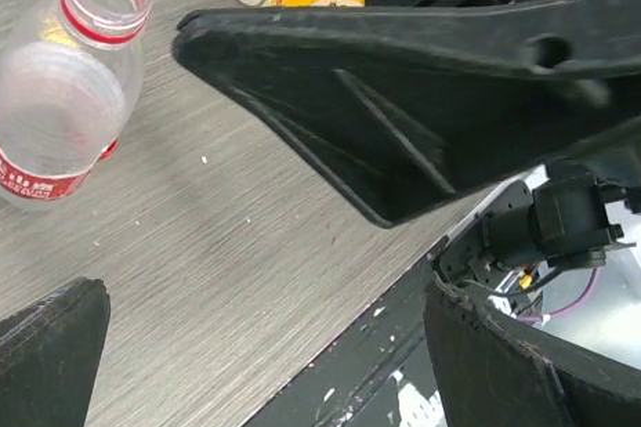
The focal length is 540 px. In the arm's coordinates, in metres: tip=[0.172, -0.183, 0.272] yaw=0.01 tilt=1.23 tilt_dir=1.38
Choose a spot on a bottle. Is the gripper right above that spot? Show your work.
Bottle: at (69, 75)
Going straight down, the gripper lands at: (79, 349)
Gap right in the image ≈ -0.048 m
Gap up in the image ≈ 0.094 m
Image right, in the arm's axes = (cos(yaw), sin(yaw)) = (cos(0.01), sin(0.01)) = (1.000, 0.010)
Image up, in the arm's axes = (-sin(yaw), cos(yaw)) = (-0.010, 1.000)
Move = gap right · image right + gap up · image up = -0.048 · (1.000, 0.010) + 0.094 · (-0.010, 1.000) = (-0.049, 0.094) m
Goal = tip + move = (0.172, -0.183) + (-0.049, 0.094) = (0.123, -0.089) m
Length of the move = √((-0.049)² + 0.094²) = 0.106 m
Lined up (within 0.02 m)? 0.106 ≥ 0.02, so no
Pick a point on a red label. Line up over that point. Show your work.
Red label: at (22, 184)
Going straight down, the gripper lands at: (79, 349)
Gap right in the image ≈ -0.053 m
Gap up in the image ≈ 0.086 m
Image right, in the arm's axes = (cos(yaw), sin(yaw)) = (cos(0.01), sin(0.01)) = (1.000, 0.010)
Image up, in the arm's axes = (-sin(yaw), cos(yaw)) = (-0.010, 1.000)
Move = gap right · image right + gap up · image up = -0.053 · (1.000, 0.010) + 0.086 · (-0.010, 1.000) = (-0.054, 0.085) m
Goal = tip + move = (0.172, -0.183) + (-0.054, 0.085) = (0.118, -0.098) m
Length of the move = √((-0.054)² + 0.085²) = 0.101 m
Lined up to begin with (within 0.02 m)? 0.101 ≥ 0.02, so no
